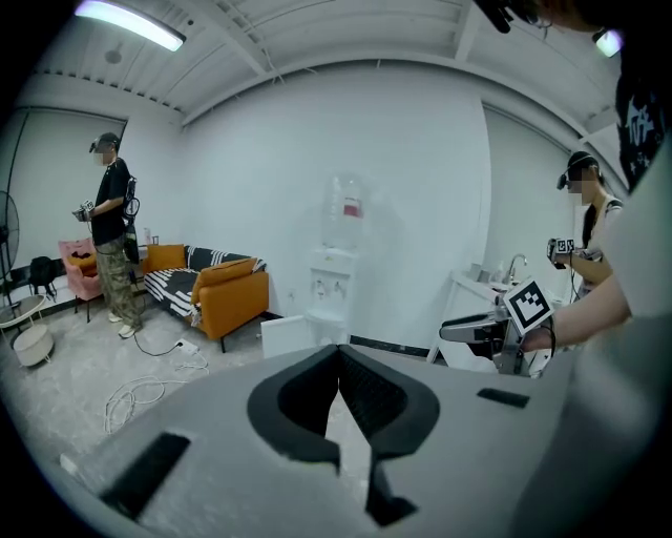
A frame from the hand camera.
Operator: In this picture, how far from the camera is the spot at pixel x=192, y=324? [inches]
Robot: The spot at pixel x=192, y=324 sits about 33.6 in away.
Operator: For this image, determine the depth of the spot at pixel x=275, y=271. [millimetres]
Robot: Roughly 1459 mm.
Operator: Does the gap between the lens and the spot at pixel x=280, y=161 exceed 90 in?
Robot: nope
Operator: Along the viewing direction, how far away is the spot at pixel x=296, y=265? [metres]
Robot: I'd estimate 1.387 m.
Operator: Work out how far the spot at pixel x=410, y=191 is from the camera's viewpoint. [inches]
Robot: About 41.0 in.
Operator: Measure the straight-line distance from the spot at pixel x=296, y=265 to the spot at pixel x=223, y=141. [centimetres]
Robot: My estimate is 187.2 cm.
